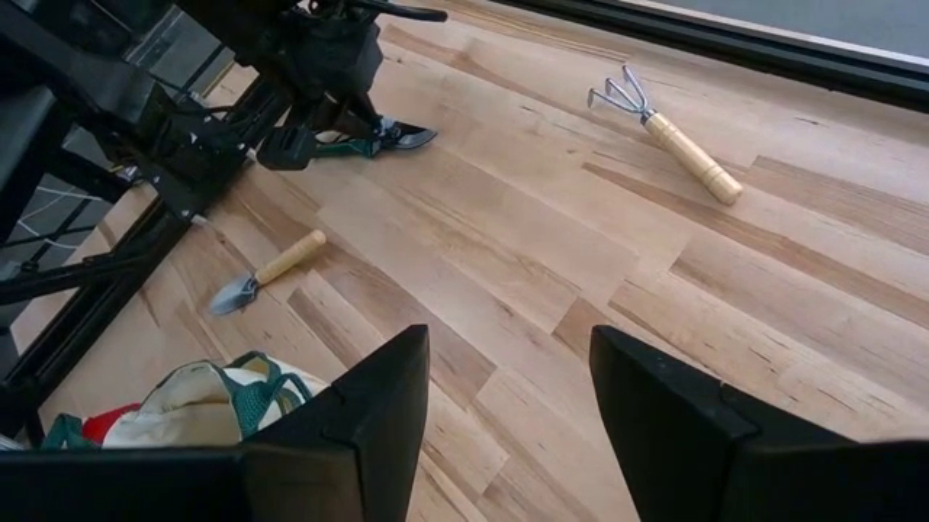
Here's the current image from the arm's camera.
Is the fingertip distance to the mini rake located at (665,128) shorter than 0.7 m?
yes
